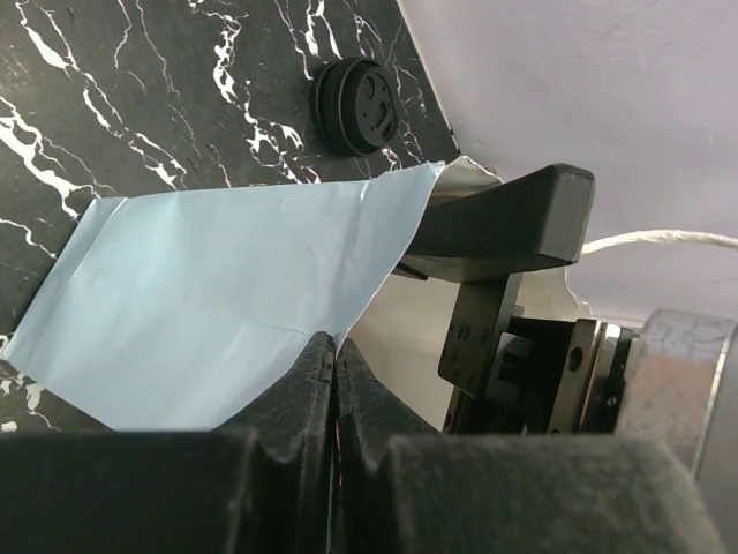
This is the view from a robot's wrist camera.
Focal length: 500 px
Q: Which is further into the scene, pixel column 44, row 253 or pixel column 299, row 42?
A: Pixel column 299, row 42.
Q: Compute the depth difference, pixel column 70, row 240 minus pixel column 506, row 383. [mm]
A: 146 millimeters.
Q: How far away from the viewer does pixel column 292, row 396 sit? [mm]
A: 91 millimeters.
Q: I'd like the distance from the camera to pixel column 75, row 216. [mm]
A: 311 millimeters.
Q: From the camera, how far is pixel column 57, row 107? [mm]
A: 299 millimeters.
